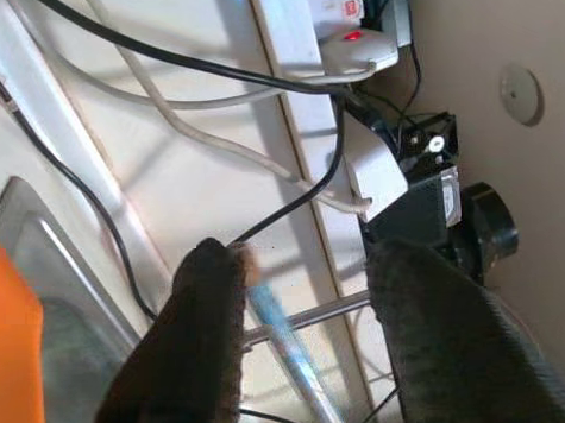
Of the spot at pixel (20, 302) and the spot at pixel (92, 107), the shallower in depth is the spot at pixel (20, 302).
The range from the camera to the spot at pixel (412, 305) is 81 millimeters.
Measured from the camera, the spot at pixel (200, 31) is 386 millimeters away.
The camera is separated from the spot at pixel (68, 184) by 389 millimeters.
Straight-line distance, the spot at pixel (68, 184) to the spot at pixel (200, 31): 162 millimeters.
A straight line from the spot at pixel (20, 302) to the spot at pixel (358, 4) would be 373 millimeters long.
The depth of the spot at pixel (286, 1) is 369 millimeters.
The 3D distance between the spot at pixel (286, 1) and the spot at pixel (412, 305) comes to 337 millimeters.
